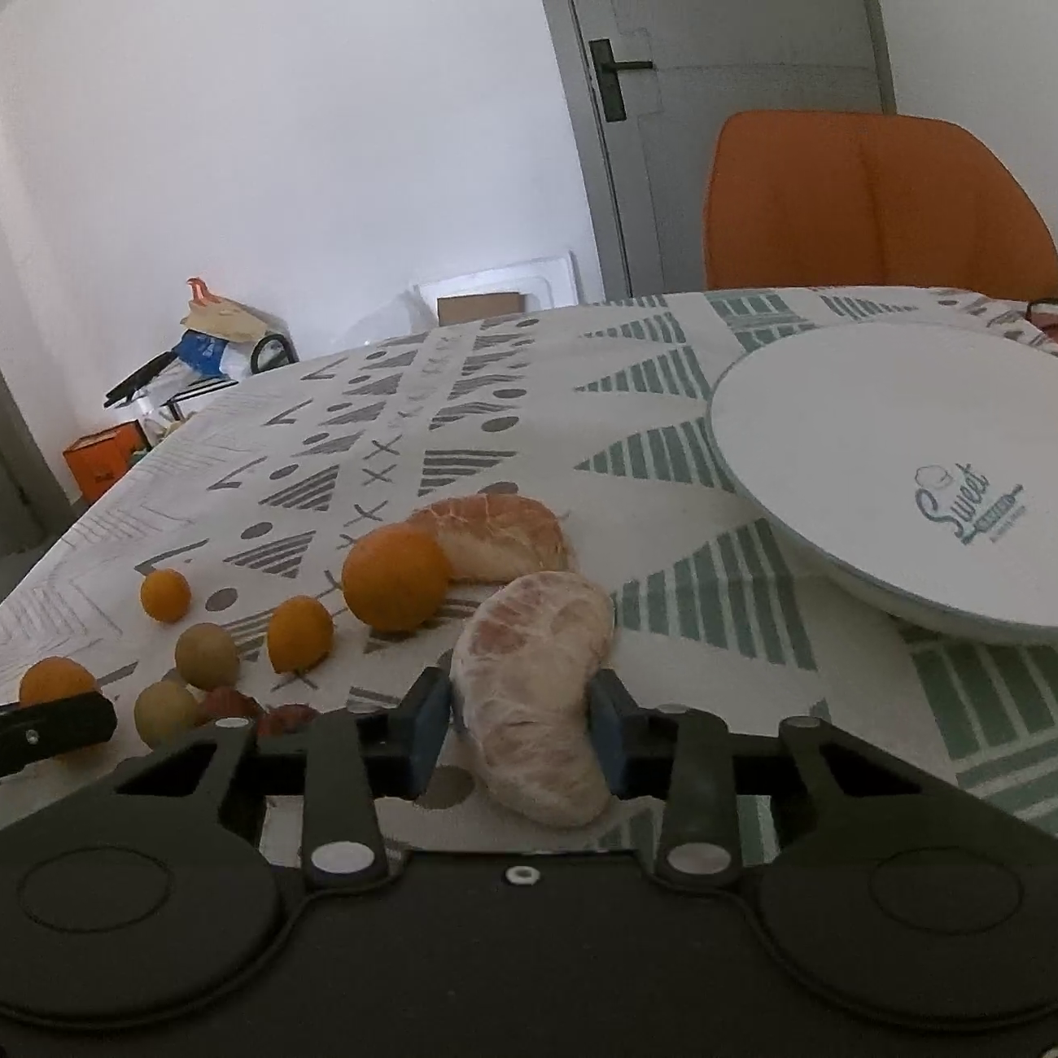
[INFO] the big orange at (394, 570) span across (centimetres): 3.8
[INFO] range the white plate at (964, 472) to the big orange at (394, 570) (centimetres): 23.1
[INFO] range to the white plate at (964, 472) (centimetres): 20.5
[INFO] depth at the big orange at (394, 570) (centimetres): 20.2
